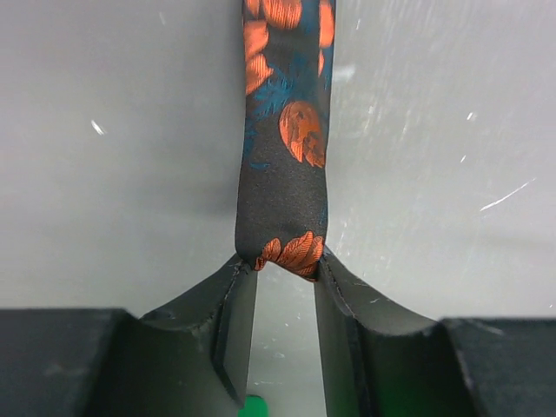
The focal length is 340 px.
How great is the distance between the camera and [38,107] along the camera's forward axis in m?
0.164

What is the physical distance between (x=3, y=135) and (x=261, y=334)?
17.7cm

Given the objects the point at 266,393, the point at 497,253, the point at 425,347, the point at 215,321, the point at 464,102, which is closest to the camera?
the point at 425,347

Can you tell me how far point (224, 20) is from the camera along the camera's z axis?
15.4cm

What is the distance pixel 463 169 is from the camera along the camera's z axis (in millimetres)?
180

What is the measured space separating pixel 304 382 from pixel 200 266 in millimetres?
109

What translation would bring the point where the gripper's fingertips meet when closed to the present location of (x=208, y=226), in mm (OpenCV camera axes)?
(-41, -10, 38)

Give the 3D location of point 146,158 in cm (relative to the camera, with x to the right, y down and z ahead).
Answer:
(-7.0, -2.6, 17.4)

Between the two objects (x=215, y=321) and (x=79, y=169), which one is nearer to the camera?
(x=215, y=321)

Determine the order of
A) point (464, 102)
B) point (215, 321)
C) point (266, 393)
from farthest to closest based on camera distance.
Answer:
point (266, 393) → point (464, 102) → point (215, 321)

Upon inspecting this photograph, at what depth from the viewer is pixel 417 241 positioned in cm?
19.3

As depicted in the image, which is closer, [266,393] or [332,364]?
[332,364]

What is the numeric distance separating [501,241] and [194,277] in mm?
180

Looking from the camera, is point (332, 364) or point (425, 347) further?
point (332, 364)

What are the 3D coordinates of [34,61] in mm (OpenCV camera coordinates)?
(-116, -69, 157)

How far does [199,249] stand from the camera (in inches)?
7.55

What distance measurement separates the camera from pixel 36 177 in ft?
0.577

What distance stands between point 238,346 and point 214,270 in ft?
0.363

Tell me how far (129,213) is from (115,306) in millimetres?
62

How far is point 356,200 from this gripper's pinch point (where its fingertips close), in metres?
0.058

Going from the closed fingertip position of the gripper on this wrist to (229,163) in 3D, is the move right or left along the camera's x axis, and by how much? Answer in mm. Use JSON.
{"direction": "left", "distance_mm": 28}

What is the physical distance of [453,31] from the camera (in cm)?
15.7

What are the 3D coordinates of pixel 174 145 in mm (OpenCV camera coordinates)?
(-55, -32, 172)

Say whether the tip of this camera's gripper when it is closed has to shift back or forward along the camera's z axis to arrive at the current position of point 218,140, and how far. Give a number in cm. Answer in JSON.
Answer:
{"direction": "forward", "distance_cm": 2.3}

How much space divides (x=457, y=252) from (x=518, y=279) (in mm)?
45

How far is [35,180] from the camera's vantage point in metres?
0.176

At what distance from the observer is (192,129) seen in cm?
17.0
